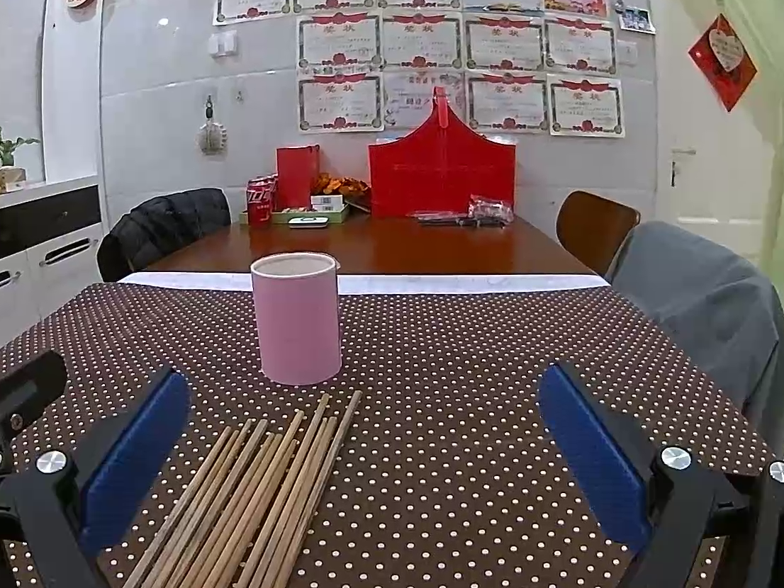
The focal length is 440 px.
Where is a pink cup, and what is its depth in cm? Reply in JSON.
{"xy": [293, 286], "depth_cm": 37.4}
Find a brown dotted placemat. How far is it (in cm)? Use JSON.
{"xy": [454, 568], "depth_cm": 19.1}
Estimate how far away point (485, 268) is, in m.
0.741
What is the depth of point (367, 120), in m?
1.379
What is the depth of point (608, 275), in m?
0.799
